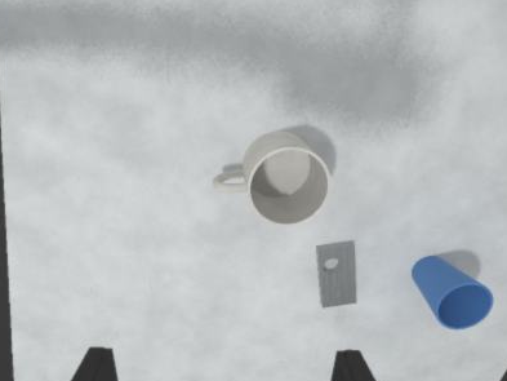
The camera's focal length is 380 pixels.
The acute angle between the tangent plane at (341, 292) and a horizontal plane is 0 deg.
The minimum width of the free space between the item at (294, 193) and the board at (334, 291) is 8.3cm.
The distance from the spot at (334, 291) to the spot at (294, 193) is 15.7cm.
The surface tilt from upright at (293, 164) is 90 deg.
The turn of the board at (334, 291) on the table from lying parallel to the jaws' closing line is 80 deg.
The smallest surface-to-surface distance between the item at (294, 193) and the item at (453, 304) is 19.2cm.
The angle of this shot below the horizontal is 71 deg.
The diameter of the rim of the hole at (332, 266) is 2.4cm.
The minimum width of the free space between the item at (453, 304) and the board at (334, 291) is 8.0cm.
